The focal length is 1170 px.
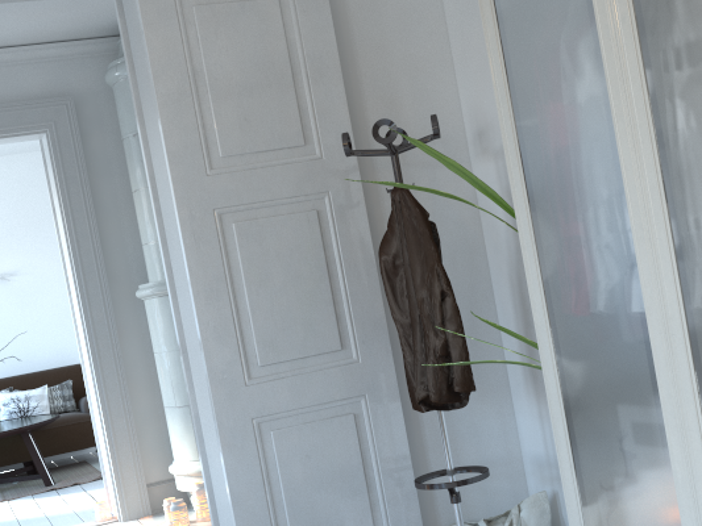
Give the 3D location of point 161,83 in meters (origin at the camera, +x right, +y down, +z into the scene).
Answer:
(-0.63, -0.59, 3.89)

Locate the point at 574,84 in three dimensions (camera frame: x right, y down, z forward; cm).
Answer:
(93, -74, 493)

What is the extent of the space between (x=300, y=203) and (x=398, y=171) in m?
0.38

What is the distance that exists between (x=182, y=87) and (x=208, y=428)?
1.17 m

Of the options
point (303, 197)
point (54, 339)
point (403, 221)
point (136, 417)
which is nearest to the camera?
point (403, 221)

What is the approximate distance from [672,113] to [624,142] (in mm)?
2345

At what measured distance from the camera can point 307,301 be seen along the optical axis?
158 inches

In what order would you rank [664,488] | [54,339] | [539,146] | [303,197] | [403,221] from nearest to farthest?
[403,221]
[303,197]
[664,488]
[539,146]
[54,339]

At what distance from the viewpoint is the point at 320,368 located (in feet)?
13.2

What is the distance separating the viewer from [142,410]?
22.6 feet

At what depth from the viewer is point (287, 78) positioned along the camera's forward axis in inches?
159

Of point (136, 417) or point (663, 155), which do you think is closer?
point (663, 155)

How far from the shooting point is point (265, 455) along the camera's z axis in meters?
3.93

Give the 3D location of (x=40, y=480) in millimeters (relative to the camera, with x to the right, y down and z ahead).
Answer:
(-2500, 1752, 9268)

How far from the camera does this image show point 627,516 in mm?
4646

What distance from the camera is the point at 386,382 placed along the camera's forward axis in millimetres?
4090

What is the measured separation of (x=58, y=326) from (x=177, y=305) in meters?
6.75

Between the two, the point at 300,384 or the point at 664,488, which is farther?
the point at 664,488

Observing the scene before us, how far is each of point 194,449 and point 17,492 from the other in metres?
2.96

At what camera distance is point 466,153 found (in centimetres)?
435

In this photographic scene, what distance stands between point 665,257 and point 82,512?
5959 millimetres

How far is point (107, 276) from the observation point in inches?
270
